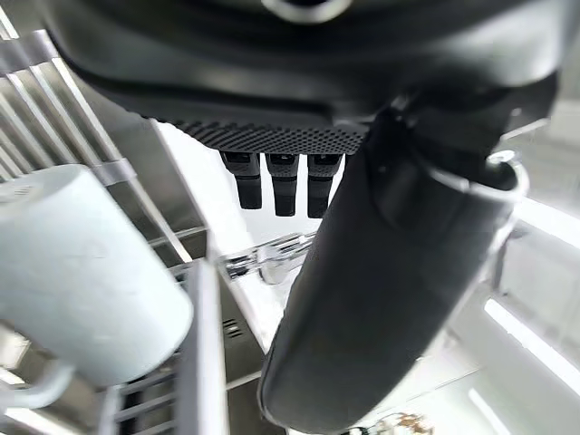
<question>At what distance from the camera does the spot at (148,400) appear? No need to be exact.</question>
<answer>About 18 centimeters</answer>
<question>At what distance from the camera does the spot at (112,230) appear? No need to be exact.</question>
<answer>About 15 centimeters</answer>
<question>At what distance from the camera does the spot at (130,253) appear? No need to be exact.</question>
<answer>About 16 centimeters</answer>
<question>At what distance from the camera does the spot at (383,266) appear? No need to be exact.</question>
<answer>About 5 centimeters</answer>
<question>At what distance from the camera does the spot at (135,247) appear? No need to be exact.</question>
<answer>About 16 centimeters</answer>
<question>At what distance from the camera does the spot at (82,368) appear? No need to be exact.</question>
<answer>About 14 centimeters</answer>
